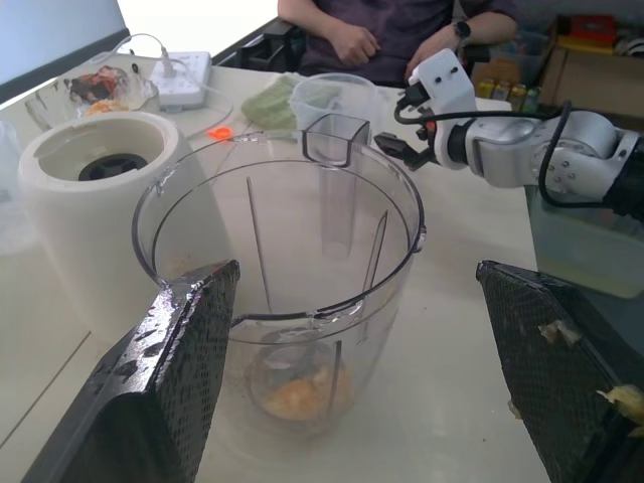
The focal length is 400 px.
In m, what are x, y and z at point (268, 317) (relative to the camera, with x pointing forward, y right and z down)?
(0.136, -0.017, 0.026)

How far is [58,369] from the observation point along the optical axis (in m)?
0.314

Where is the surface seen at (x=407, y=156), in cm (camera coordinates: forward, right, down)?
(45.0, 10.0, -9.6)

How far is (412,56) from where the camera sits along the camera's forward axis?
101.4 centimetres

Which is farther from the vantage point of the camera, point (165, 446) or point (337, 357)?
point (337, 357)

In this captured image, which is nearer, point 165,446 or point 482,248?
point 165,446

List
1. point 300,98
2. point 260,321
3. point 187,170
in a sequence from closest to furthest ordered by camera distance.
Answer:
point 260,321
point 187,170
point 300,98

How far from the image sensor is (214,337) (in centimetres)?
8.2

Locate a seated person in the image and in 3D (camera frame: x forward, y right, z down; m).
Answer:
(401, 35), at (0.997, 0.211, -0.518)

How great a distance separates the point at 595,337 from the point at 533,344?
1.3cm

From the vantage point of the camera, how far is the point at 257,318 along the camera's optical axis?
0.442ft

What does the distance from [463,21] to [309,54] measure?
0.396 m

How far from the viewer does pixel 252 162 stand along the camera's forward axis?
238 mm

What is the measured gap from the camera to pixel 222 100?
653 millimetres

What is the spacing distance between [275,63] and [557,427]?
109.1 cm

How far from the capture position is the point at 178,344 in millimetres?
63

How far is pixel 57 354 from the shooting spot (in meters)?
0.324

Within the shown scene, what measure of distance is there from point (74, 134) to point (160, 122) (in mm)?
61
